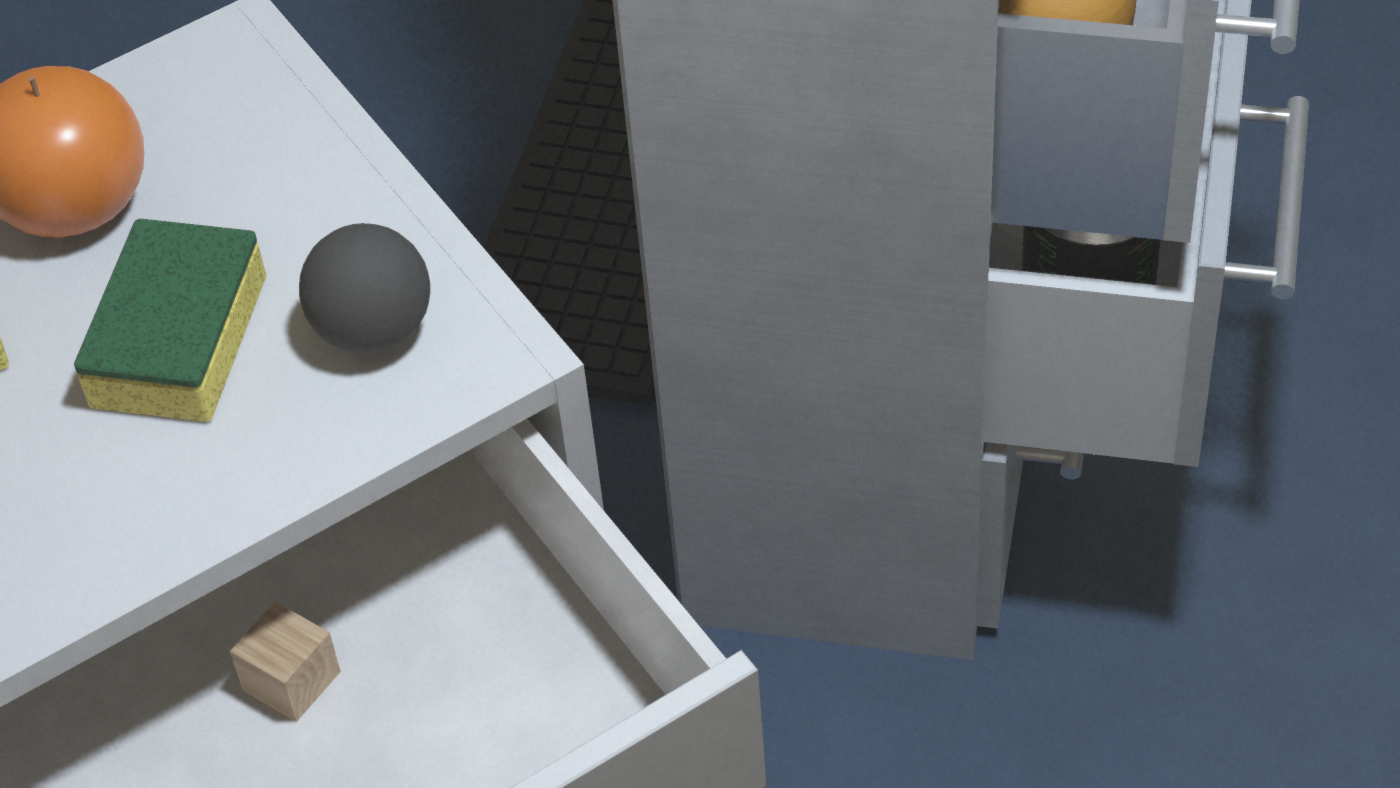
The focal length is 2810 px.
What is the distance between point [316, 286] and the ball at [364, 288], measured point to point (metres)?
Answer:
0.02 metres.
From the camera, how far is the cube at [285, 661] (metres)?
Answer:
1.22 metres.
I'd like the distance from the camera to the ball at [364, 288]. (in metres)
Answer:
1.19 metres.
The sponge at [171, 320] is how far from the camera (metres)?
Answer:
1.21 metres.
